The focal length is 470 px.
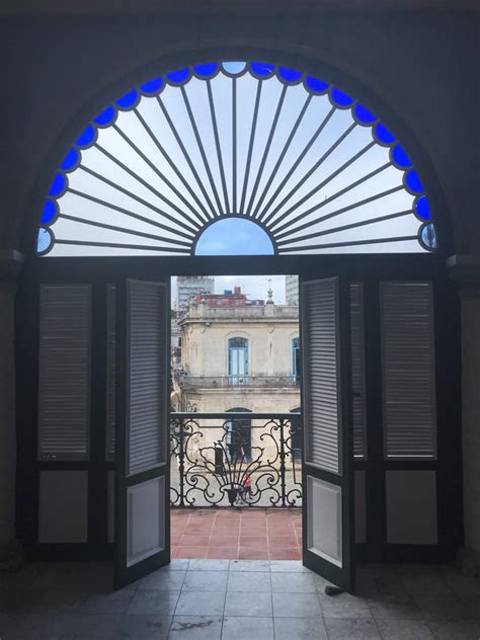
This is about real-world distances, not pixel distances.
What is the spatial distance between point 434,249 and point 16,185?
3255mm

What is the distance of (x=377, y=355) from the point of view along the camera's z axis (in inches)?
142

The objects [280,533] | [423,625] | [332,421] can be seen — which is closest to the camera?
[423,625]

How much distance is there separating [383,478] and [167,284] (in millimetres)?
2203

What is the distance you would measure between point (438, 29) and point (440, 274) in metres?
1.89

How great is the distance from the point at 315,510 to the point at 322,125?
2.96m

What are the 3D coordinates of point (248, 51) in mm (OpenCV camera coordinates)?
(67, -2106, 3695)

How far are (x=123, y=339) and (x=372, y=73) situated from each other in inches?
108

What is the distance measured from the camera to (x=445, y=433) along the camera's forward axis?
3562 millimetres

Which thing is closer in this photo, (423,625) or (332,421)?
(423,625)

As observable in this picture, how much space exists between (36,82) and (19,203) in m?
0.96

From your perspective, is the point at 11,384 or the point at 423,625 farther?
the point at 11,384

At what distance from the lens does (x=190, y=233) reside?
12.5ft

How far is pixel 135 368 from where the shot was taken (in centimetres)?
340

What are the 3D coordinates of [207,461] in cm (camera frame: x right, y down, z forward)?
(-33, 143, 477)

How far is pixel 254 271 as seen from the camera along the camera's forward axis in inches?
149

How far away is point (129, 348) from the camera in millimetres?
3281

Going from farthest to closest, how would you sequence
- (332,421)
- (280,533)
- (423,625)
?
(280,533), (332,421), (423,625)

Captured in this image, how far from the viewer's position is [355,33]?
11.9ft

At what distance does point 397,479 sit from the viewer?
355 cm

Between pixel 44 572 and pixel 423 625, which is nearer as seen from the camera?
pixel 423 625

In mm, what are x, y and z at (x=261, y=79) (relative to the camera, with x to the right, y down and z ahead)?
(173, -1912, 3752)

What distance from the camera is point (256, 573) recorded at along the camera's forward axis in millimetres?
3373
